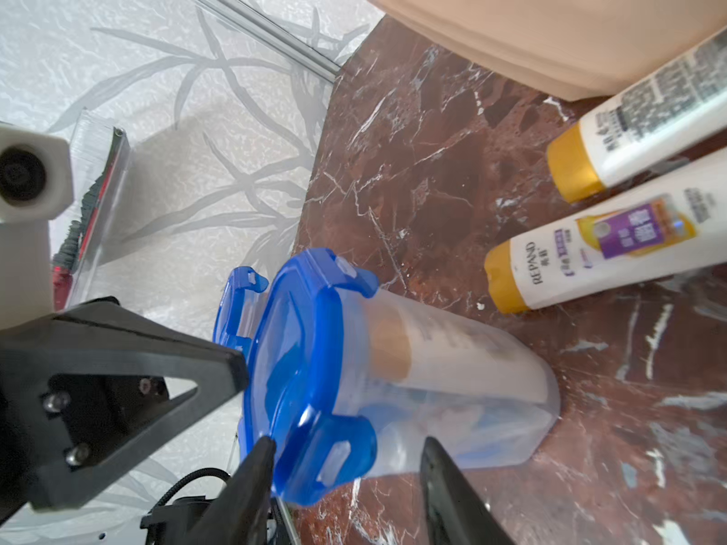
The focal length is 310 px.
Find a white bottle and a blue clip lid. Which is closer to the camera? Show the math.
White bottle: at (679, 118), depth: about 12.9 cm
Blue clip lid: at (241, 307), depth: about 25.1 cm
Comparison: 12.9 < 25.1
Closer to the camera: white bottle
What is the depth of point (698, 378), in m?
0.123
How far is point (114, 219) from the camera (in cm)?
56.7
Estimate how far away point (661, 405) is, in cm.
13.1
